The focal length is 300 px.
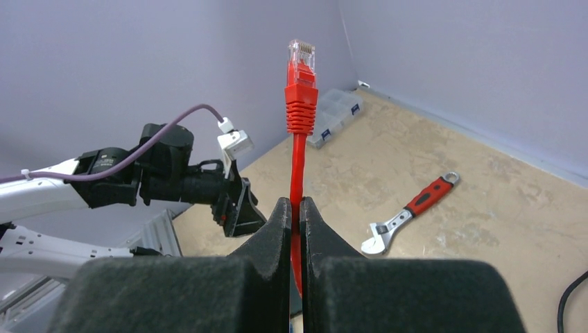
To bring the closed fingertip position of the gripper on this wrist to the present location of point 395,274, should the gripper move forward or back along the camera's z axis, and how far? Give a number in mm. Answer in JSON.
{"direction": "back", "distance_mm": 116}

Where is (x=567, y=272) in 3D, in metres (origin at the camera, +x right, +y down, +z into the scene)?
(0.403, 0.153, 0.447)

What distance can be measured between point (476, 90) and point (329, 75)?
0.451 m

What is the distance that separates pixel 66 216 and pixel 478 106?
1.028 metres

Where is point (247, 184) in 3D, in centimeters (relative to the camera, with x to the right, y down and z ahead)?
(-8.0, 2.2, 46.2)

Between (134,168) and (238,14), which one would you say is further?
(238,14)

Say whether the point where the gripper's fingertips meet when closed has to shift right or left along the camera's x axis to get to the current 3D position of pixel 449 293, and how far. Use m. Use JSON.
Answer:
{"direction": "right", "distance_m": 0.018}

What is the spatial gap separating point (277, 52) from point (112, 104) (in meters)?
0.435

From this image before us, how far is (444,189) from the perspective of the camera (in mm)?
600

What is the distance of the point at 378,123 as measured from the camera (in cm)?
82.7

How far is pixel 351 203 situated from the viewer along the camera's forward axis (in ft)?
2.226

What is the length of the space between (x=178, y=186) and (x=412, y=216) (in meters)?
0.434

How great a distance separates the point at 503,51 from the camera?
0.532m

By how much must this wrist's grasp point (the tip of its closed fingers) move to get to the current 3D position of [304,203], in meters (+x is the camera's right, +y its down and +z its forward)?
(0.004, -0.012, -0.019)

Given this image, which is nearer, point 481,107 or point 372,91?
point 481,107

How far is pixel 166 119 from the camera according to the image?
768 millimetres

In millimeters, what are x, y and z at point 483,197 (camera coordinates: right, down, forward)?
(354, 51, 575)

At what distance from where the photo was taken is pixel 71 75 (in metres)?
0.627

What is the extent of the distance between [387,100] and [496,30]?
14.65 inches

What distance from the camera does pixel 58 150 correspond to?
68.0cm

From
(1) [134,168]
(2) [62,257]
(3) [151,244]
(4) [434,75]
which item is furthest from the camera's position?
(3) [151,244]

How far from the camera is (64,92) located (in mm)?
635

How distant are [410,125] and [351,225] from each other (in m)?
0.324

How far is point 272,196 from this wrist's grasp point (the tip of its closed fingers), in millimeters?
642

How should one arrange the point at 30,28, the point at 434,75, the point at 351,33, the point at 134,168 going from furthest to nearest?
1. the point at 351,33
2. the point at 434,75
3. the point at 30,28
4. the point at 134,168

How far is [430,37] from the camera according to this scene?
0.650m
